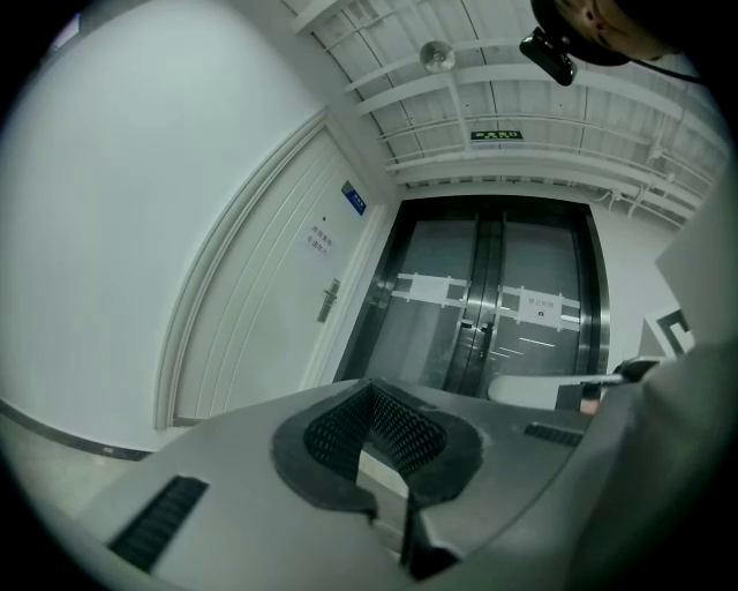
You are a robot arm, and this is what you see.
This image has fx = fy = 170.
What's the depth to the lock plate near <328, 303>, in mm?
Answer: about 1288 millimetres
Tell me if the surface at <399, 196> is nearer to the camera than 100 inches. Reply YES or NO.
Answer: YES
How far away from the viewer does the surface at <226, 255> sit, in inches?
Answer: about 27.9 inches
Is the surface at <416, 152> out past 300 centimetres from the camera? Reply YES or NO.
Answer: NO
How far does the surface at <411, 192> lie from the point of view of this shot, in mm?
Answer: about 1906 millimetres
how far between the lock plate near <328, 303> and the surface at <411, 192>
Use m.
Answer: about 1.651 metres
